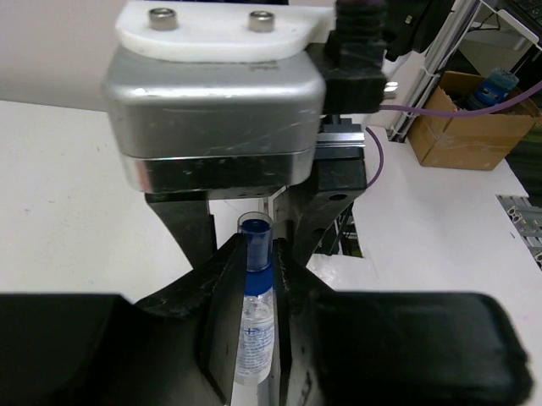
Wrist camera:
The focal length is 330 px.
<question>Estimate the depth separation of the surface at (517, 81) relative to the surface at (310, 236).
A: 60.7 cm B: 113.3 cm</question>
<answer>A</answer>
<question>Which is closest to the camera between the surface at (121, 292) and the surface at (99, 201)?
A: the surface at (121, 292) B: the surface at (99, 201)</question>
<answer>A</answer>
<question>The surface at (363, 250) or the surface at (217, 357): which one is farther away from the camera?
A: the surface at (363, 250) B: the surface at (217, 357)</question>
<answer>A</answer>
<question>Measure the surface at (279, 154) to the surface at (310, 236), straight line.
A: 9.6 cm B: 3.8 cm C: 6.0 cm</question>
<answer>A</answer>
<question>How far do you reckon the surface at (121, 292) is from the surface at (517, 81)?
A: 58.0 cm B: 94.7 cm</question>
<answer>B</answer>
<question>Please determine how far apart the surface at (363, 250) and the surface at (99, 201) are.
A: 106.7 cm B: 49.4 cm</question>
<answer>B</answer>
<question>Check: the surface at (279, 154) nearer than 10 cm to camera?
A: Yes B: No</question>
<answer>A</answer>
